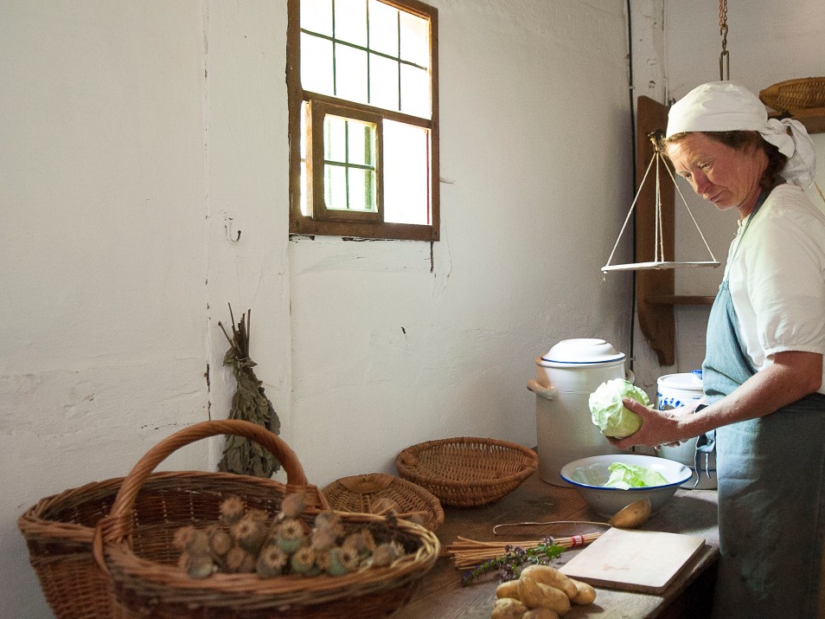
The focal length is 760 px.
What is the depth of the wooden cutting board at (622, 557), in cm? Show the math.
Endpoints: (559, 571), (704, 539)
Physical span ~ 37.4 cm
Span in pixels = sqrt((704 - 559)**2 + (571 - 539)**2) = 148 px
Distance from the camera = focal length * physical span / span in pixels = 760 * 37.4 / 148 = 192.1 cm
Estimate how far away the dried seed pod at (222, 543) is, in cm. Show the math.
Endpoints: (216, 525), (216, 557)
Physical span ~ 5.0 cm
Span in pixels = 557 - 525 = 32 px
Distance from the camera = focal length * physical span / span in pixels = 760 * 5.0 / 32 = 118.8 cm
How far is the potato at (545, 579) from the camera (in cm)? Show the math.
Endpoints: (519, 579), (575, 587)
Physical span ~ 12.8 cm
Span in pixels = sqrt((575 - 519)**2 + (587 - 579)**2) = 57 px
Distance from the camera = focal length * physical span / span in pixels = 760 * 12.8 / 57 = 170.7 cm
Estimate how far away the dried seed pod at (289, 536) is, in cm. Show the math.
Endpoints: (276, 546), (302, 523)
Physical span ~ 5.4 cm
Span in pixels = sqrt((302 - 276)**2 + (546 - 523)**2) = 35 px
Distance from the camera = focal length * physical span / span in pixels = 760 * 5.4 / 35 = 117.3 cm
